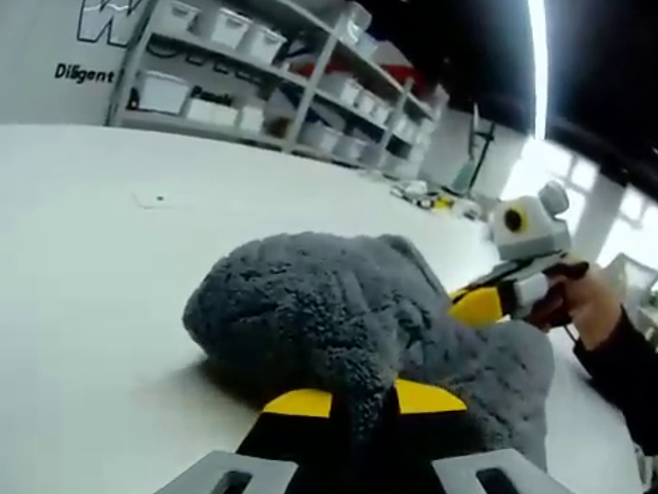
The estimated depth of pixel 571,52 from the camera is one hundred ninety-six centimetres.
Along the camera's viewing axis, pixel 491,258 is seventy centimetres out.
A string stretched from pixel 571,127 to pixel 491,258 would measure five hundred thirty-eight centimetres.
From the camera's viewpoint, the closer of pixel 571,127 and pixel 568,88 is pixel 568,88.
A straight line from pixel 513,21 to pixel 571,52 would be eighty-one centimetres long.
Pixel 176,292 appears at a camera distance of nineteen centimetres.
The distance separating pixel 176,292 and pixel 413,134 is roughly four hundred forty-six centimetres.
